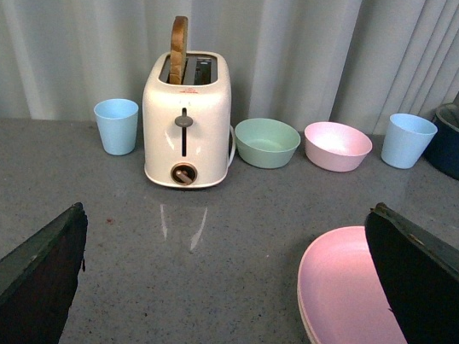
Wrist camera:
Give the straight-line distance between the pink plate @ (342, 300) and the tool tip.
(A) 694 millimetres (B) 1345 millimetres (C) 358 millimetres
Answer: (C) 358 millimetres
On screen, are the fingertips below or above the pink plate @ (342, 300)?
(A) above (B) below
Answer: (A) above
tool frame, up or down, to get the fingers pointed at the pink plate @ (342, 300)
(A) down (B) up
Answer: (A) down
